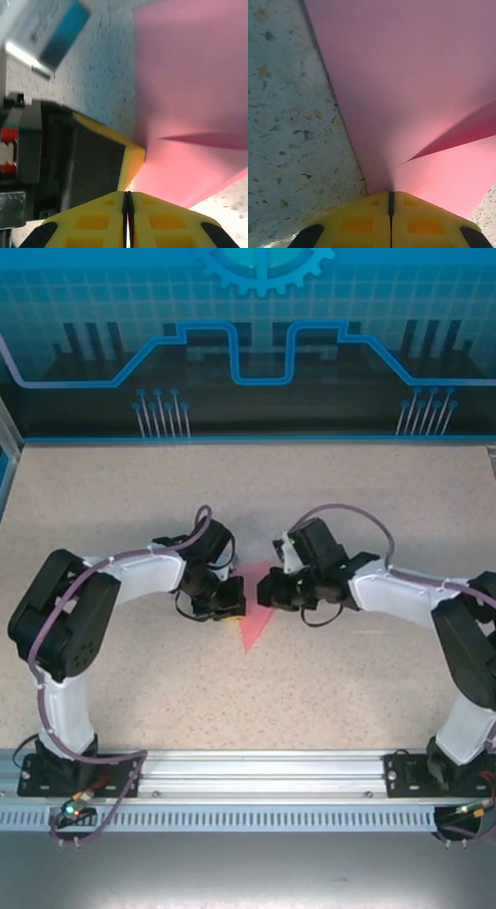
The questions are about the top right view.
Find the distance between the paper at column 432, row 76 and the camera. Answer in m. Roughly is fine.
0.08m
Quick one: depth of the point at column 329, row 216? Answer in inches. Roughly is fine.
3in
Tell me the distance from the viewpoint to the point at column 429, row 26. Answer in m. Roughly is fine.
0.07m
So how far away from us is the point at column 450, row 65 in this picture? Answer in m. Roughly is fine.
0.08m
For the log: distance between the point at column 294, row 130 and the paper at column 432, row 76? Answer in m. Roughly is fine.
0.05m
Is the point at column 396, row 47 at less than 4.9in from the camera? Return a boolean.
true
